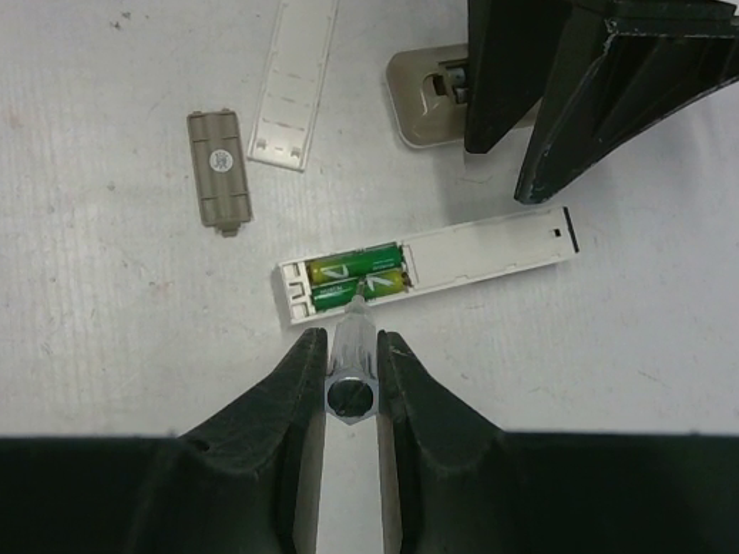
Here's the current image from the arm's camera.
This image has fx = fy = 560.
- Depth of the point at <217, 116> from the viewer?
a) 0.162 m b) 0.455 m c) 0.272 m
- c
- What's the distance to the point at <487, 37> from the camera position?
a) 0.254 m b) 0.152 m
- a
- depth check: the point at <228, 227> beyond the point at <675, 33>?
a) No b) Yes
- b
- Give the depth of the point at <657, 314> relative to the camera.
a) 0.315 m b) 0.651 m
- a
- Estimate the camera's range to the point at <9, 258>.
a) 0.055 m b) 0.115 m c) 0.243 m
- c
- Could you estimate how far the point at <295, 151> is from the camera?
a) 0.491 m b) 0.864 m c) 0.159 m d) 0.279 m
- d
